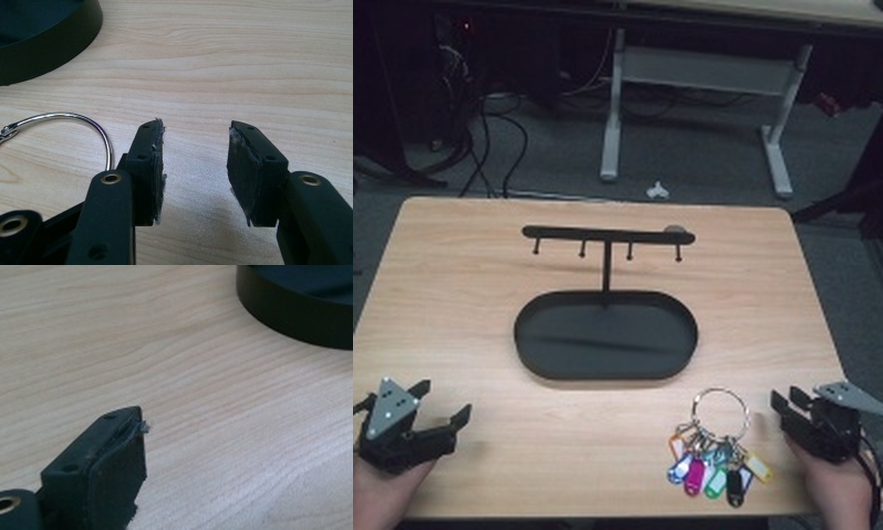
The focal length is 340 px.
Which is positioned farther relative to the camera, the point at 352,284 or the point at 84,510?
the point at 352,284

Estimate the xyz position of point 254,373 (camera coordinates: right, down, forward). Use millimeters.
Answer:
(44, -14, 192)

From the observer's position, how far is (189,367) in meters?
0.20

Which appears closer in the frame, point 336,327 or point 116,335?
point 336,327

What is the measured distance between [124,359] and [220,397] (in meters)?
0.07

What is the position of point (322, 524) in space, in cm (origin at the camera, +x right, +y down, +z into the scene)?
(5.8, 5.1, 12.9)

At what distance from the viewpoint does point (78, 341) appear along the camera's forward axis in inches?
8.97

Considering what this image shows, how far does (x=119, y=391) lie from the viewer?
0.635 feet

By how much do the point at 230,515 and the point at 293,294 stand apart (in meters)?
0.13

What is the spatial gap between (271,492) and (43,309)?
20.1cm

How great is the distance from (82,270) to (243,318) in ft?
0.47

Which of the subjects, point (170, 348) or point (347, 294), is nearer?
point (170, 348)

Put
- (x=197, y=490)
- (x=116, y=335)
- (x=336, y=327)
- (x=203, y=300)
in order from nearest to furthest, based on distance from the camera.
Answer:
(x=197, y=490)
(x=336, y=327)
(x=116, y=335)
(x=203, y=300)

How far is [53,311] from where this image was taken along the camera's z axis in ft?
0.83

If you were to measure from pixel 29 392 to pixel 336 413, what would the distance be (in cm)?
16.4

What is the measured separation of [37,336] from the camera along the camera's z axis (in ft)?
0.77

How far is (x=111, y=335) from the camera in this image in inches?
9.03

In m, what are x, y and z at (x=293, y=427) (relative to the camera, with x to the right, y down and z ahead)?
(0.058, 0.015, 0.163)

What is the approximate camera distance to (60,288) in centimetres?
27.7

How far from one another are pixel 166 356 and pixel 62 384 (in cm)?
6.0

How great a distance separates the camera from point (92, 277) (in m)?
0.29

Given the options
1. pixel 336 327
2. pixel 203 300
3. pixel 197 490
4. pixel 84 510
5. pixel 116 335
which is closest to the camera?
pixel 84 510

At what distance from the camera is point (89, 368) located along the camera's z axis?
8.21 inches
